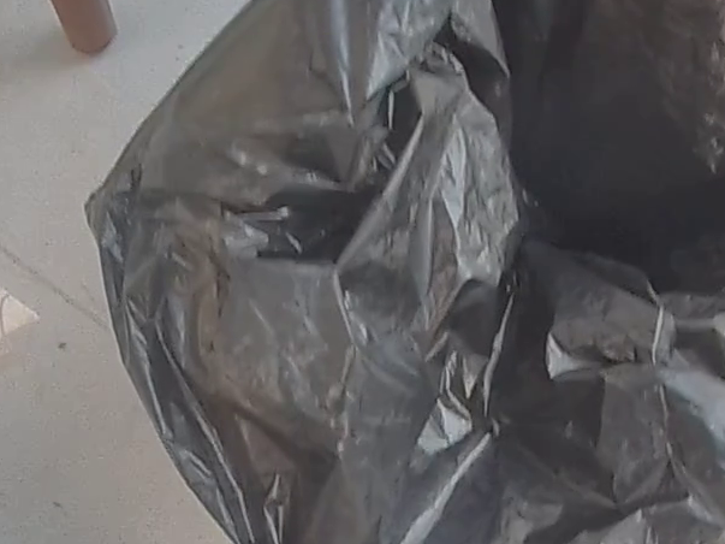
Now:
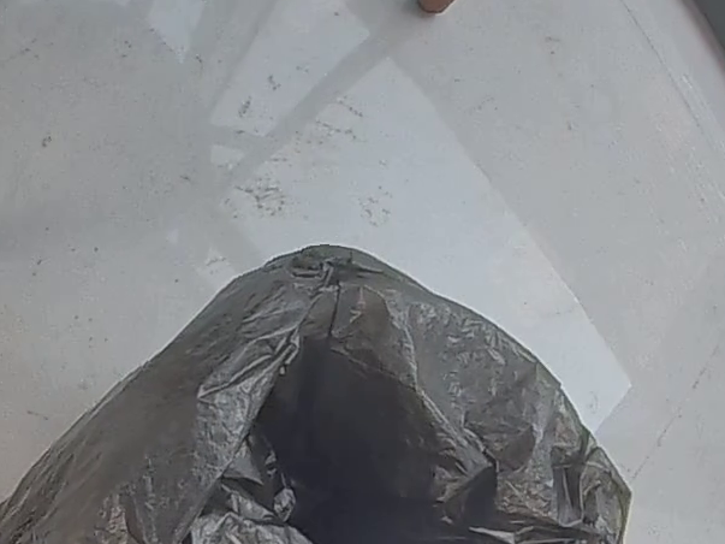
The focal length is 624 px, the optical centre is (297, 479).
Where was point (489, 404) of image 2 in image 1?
out of view
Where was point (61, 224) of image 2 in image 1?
[202, 2]
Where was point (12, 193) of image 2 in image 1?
out of view
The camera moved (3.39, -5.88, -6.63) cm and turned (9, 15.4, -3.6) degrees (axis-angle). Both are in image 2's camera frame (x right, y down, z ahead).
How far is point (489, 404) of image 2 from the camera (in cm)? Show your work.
Match in image 1: out of view, so can't triangulate
Estimated depth ≈ 22.7 cm
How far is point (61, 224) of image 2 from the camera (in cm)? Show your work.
Match in image 1: (202, 2)
Lens distortion: too large to triangulate
Estimated depth ≈ 38.2 cm
